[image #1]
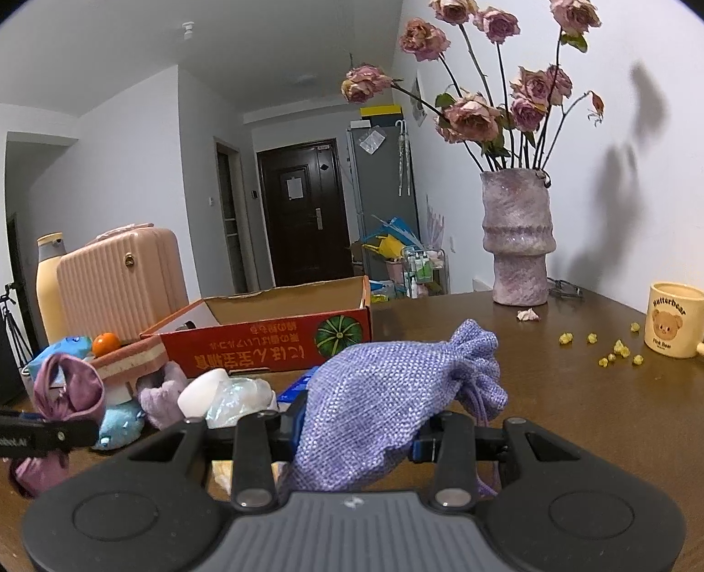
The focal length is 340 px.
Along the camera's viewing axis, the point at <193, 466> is 6.6 cm out.
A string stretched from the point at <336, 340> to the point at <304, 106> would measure 478.1 cm.
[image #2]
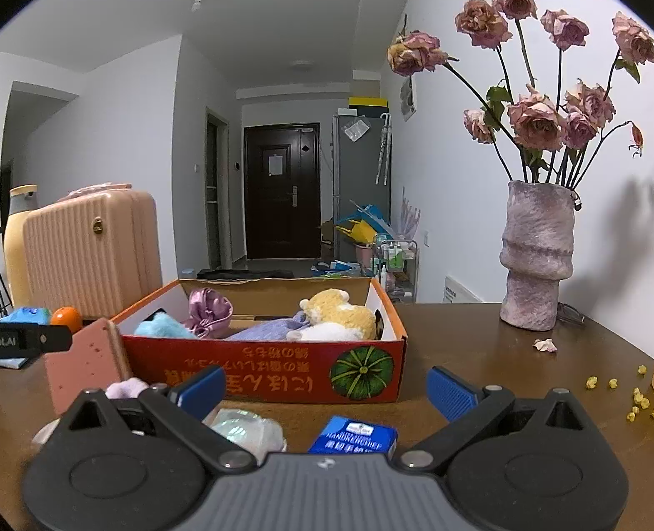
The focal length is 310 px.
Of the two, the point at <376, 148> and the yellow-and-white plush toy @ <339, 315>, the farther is the point at <376, 148>.
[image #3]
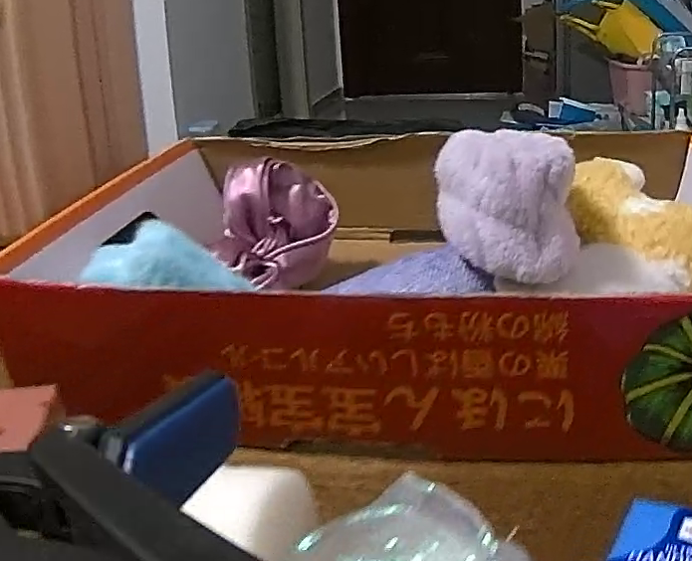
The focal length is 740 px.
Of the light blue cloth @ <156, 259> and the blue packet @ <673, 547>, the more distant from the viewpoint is the light blue cloth.
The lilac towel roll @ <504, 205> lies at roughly 27.4 cm from the camera.
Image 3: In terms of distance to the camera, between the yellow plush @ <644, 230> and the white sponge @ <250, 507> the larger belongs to the yellow plush.
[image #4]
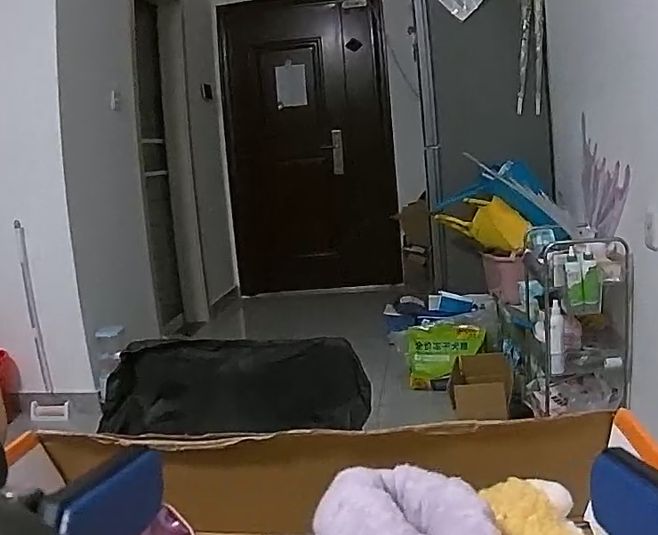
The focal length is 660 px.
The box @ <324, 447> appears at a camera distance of 33.2 cm.
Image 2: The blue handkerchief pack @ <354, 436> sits 20.2 cm from the camera.
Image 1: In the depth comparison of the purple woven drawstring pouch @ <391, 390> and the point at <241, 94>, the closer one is the purple woven drawstring pouch @ <391, 390>.
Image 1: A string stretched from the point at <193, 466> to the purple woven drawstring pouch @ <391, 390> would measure 6.4 cm.
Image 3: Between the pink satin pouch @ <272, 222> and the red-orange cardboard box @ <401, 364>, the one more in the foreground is the red-orange cardboard box.
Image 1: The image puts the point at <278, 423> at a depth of 9.6 cm.
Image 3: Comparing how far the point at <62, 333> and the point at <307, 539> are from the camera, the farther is the point at <62, 333>.
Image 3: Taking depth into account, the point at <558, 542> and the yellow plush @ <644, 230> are 15.2 cm apart.
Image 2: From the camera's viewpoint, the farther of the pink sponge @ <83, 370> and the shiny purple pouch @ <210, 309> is the shiny purple pouch.
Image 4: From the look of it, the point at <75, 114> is 266.4 cm from the camera.
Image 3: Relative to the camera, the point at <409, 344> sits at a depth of 24.9 cm.
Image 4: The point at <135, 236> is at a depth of 329.5 cm.
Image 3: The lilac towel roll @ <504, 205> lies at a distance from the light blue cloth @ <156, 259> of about 13.1 cm.
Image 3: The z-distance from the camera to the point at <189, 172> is 47.6 cm.
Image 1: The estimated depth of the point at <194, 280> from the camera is 282.4 cm.
